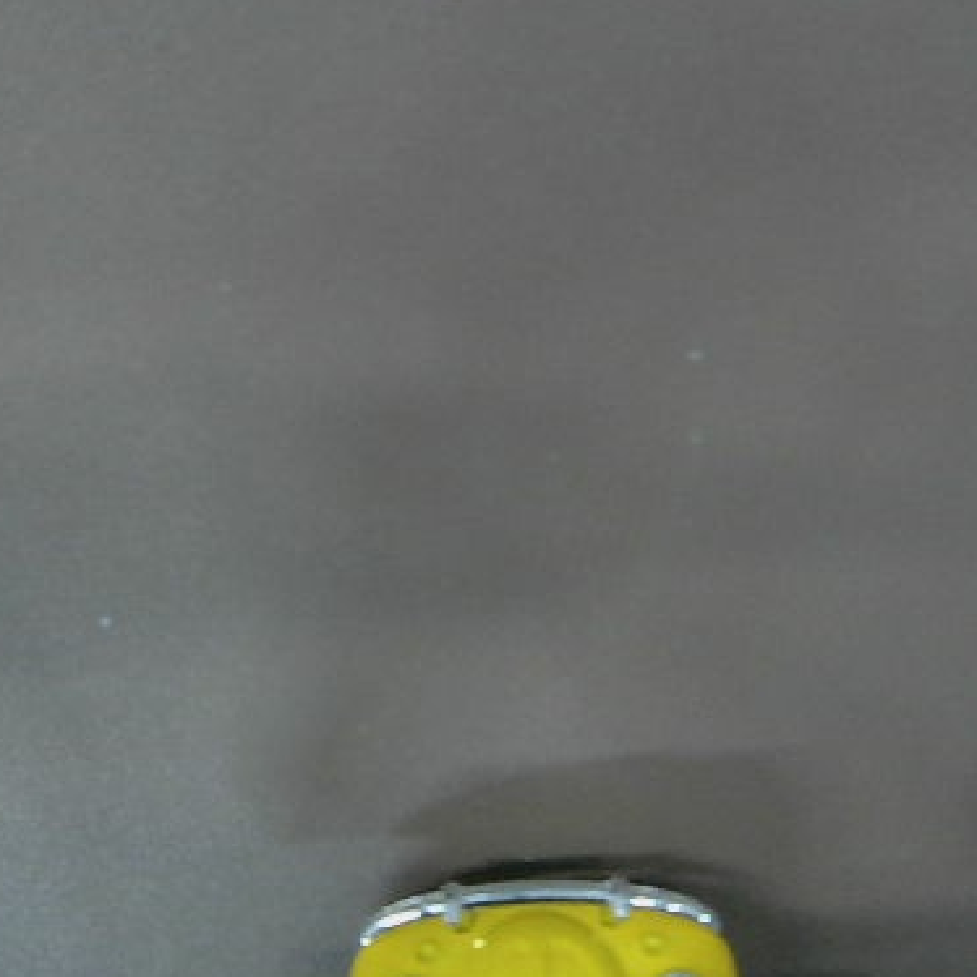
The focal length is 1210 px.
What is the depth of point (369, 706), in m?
0.145
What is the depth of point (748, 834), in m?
0.152
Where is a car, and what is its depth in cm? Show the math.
Pixel: (510, 954)
Endpoints: (359, 953), (732, 953)
Apparent size = 732 − 359 = 373 px
True size ≈ 4.4 cm
Depth = focal length × true size ÷ apparent size = 1210 × 4.4 ÷ 373 = 14.3 cm
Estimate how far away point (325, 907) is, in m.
0.157
